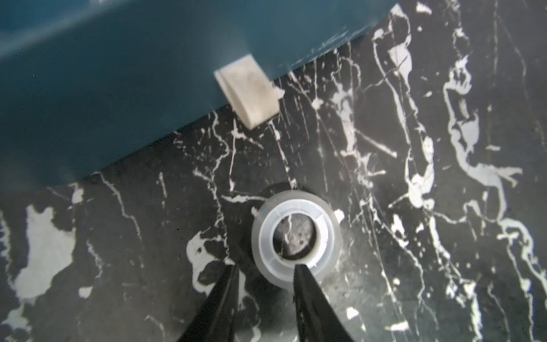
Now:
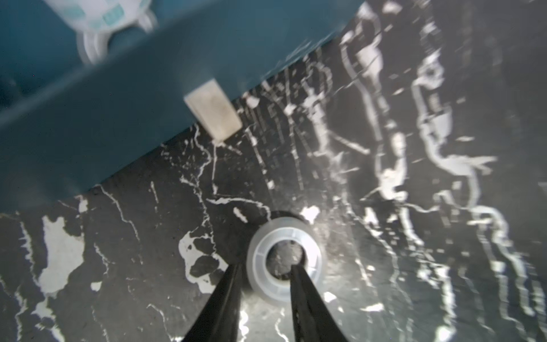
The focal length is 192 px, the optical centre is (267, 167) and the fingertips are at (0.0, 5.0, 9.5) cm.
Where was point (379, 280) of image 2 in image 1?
[404, 296]
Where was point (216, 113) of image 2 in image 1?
[253, 92]
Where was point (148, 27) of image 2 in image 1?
out of view
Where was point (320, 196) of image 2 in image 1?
[346, 199]
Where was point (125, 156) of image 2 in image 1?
[134, 139]
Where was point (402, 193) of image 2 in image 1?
[430, 201]
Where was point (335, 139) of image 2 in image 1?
[363, 139]
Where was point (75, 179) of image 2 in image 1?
[70, 164]
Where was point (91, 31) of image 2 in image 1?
out of view
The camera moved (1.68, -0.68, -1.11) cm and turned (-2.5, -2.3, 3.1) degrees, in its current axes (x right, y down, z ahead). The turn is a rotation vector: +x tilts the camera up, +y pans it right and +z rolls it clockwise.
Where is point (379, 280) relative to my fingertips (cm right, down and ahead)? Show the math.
In image 1: (404, 296)
Lens distortion: small
Without the rotation = (404, 296) rotated by (2.5, 2.3, -3.1) degrees = (419, 280)
Disparity in x = 419 − 379 = 40 px
Pixels from centre = 419 − 267 = 152 px
Depth = (focal length × move right − pixels from centre × move ahead) / disparity = (192 × 1.68 − 152 × (-1.11)) / 40 = (322.56 − (-168.72)) / 40 = 491.28 / 40 = 12.3 cm
Right of the camera ≈ 7.2 cm
Down from the camera ≈ 6.8 cm
Offset = (right, down, depth) − fingertips = (7.2, 6.8, 12.3) − (0.0, 5.0, 9.5) = (7.2, 1.8, 2.8) cm
Is that point where the fingertips would close? no
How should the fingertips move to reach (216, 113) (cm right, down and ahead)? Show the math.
In image 1: (253, 92)
Lens distortion: small
Without the rotation = (253, 92) rotated by (2.5, 2.3, -3.1) degrees = (256, 83)
Disparity in x = 256 − 216 = 40 px
Pixels from centre = 256 − 267 = -11 px
Depth = (focal length × move right − pixels from centre × move ahead) / disparity = (192 × 1.68 − (-11) × (-1.11)) / 40 = (322.56 − 12.21) / 40 = 310.35 / 40 = 7.8 cm
Right of the camera ≈ -2.1 cm
Down from the camera ≈ -2.0 cm
Offset = (right, down, depth) − fingertips = (-2.1, -2.0, 7.8) − (0.0, 5.0, 9.5) = (-2.1, -7.0, -1.7) cm
Is that point where the fingertips would close? no
